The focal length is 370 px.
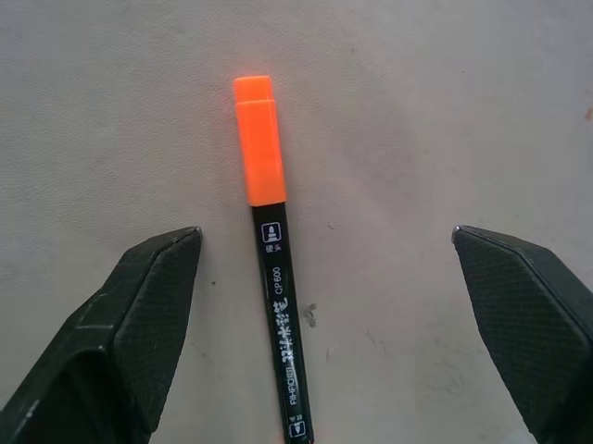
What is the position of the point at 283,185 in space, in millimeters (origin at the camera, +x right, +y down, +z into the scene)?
(-4, -11, 104)

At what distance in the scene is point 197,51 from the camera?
0.097 m

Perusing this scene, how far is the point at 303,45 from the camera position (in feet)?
0.339

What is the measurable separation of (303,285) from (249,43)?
0.074 meters

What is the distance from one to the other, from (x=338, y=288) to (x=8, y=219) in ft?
0.317

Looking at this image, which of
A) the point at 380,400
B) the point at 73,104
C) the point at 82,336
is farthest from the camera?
the point at 380,400

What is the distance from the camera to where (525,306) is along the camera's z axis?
70mm

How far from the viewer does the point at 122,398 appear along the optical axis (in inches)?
2.39

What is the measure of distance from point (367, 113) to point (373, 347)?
8.0cm

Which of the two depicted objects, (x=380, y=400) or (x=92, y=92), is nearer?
(x=92, y=92)

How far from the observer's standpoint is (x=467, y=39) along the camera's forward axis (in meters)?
0.115

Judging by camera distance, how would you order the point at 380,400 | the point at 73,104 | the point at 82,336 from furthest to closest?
1. the point at 380,400
2. the point at 73,104
3. the point at 82,336

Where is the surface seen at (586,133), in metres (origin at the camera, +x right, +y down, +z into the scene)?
(0.106, -0.033, 0.132)

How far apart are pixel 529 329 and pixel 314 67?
85mm

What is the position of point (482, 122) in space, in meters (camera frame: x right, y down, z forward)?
(0.063, -0.034, 0.122)

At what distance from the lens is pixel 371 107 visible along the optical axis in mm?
113

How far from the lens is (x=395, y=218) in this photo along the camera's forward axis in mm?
122

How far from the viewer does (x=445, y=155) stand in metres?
0.122

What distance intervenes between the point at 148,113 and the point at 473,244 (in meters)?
0.091

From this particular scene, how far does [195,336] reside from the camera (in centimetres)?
11.4

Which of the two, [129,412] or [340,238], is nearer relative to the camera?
[129,412]

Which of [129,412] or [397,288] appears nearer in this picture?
[129,412]

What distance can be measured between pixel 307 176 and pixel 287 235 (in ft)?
0.063
